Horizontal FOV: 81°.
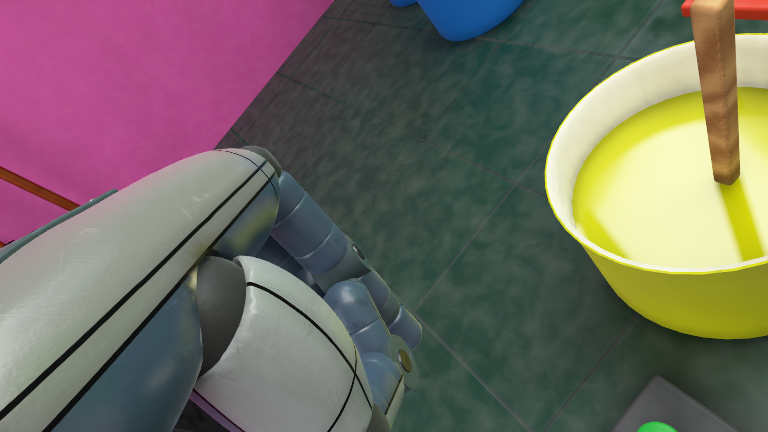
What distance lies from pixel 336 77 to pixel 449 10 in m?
0.496

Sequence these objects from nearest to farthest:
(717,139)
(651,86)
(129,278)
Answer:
(129,278) < (717,139) < (651,86)

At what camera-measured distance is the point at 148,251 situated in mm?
71

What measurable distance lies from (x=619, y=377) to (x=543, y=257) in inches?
7.61

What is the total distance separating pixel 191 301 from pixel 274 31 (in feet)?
6.281

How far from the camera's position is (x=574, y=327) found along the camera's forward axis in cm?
59.5

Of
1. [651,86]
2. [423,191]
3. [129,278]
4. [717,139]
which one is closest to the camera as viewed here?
[129,278]

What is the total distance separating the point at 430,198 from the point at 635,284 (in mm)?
469

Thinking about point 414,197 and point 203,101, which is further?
point 203,101

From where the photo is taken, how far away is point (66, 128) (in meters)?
1.569

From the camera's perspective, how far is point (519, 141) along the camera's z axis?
0.815 m

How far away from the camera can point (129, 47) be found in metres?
1.568

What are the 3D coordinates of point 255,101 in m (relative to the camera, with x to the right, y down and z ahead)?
(-0.493, -0.439, 1.730)

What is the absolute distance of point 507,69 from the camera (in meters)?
0.933

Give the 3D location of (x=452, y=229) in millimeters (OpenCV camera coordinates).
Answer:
(123, 24, 808)

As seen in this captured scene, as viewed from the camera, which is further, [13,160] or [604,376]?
[13,160]

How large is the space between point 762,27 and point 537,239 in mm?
433

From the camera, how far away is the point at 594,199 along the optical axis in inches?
21.13

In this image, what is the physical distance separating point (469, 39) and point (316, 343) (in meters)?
1.101

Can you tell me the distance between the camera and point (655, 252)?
0.465 m

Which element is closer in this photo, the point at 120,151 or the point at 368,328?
the point at 368,328

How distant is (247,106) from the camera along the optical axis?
185.2 centimetres

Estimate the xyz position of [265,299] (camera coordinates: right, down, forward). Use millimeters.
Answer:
(-21, 15, 81)
